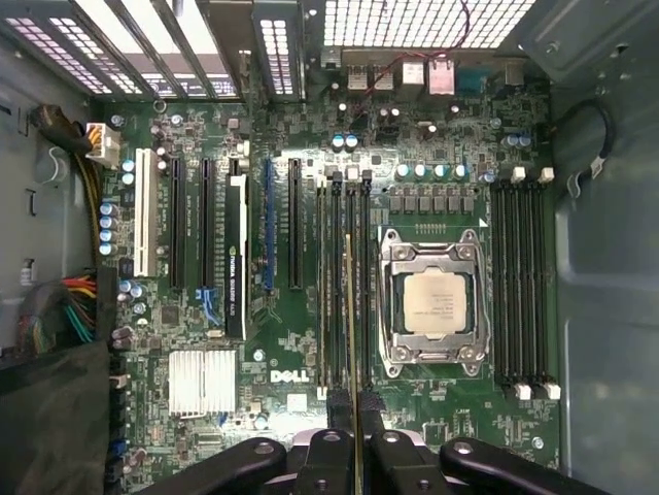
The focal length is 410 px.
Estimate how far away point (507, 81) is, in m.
0.272
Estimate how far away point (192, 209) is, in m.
0.285
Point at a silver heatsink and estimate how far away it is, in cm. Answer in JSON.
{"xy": [203, 382], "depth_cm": 27.1}
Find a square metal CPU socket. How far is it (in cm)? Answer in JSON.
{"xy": [429, 302], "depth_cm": 28.0}
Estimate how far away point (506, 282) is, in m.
0.290
